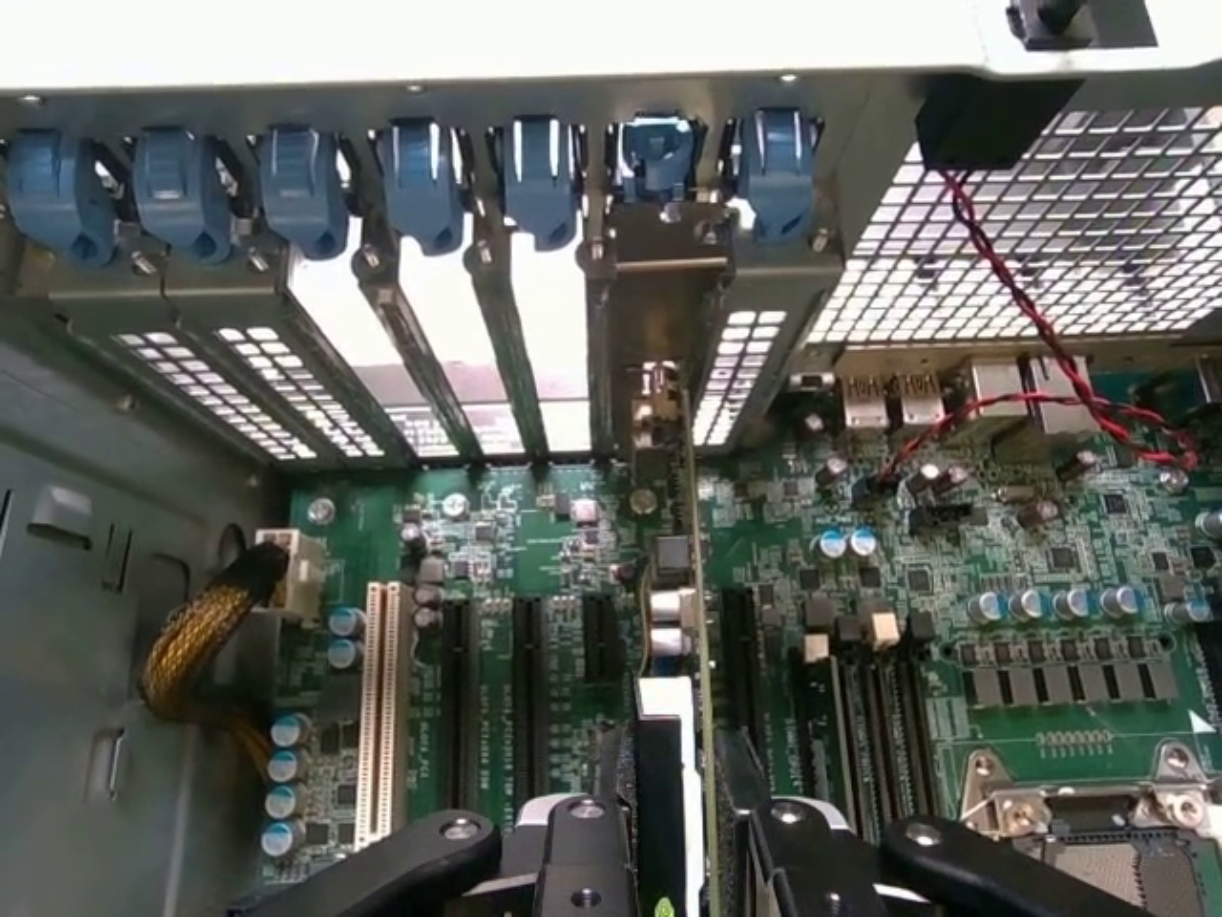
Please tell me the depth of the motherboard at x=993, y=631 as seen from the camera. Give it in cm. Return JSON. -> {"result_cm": 22.4}
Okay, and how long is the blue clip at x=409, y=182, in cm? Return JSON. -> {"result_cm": 2.2}
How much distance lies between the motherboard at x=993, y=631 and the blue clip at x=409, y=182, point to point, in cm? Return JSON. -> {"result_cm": 20.3}
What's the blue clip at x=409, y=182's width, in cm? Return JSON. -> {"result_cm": 1.2}
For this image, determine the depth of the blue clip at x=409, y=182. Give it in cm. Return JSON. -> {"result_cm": 12.2}
